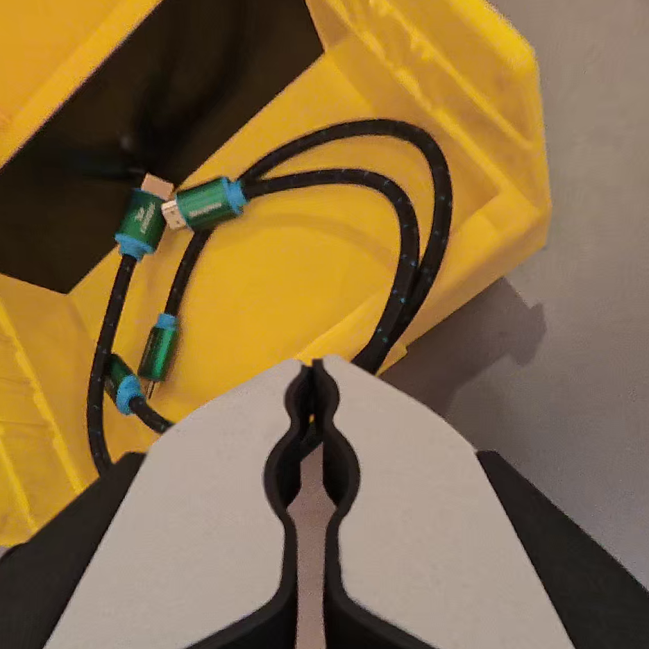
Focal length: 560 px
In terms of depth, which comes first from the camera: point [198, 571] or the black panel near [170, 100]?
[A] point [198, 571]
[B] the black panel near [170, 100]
[A]
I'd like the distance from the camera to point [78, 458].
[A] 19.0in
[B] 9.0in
[B]
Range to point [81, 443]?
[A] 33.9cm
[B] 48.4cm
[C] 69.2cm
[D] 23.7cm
[D]
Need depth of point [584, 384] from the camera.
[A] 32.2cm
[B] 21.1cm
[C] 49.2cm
[B]
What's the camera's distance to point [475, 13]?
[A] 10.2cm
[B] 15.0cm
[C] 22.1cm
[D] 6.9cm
[B]
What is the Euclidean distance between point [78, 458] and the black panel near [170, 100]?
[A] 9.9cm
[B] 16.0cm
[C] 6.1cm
[B]
